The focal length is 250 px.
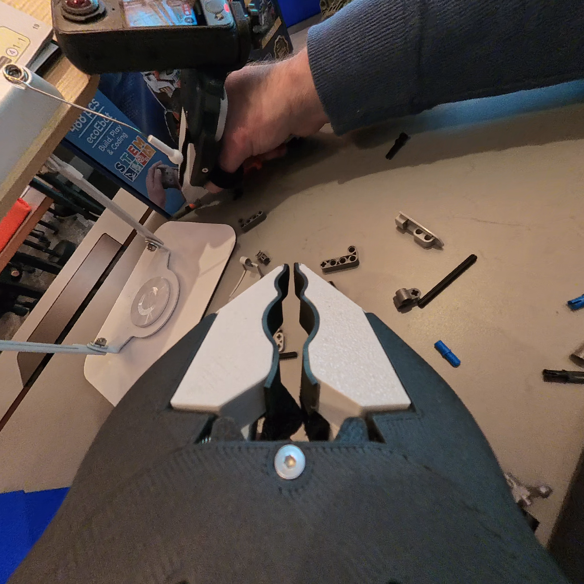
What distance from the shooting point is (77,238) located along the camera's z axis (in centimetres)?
250.5

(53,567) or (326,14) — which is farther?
(326,14)

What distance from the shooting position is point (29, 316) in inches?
17.98

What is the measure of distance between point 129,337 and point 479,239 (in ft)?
1.141

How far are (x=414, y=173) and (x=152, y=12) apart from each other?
211 millimetres

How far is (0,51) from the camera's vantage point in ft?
0.499

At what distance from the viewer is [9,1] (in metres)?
0.159

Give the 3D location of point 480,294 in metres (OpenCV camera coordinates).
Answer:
(0.118, 0.002, 0.153)

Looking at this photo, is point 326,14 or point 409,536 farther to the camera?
point 326,14

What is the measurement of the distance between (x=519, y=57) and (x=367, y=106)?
3.56 inches

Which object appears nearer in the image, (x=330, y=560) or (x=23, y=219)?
(x=330, y=560)

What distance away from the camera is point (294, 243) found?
0.237 meters

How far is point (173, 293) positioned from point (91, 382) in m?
0.148

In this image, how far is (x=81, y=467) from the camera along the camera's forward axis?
5.2 centimetres

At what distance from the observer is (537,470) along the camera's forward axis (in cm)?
11.6

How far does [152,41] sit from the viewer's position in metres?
0.157

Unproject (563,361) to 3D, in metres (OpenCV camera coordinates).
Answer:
(0.139, 0.036, 0.126)
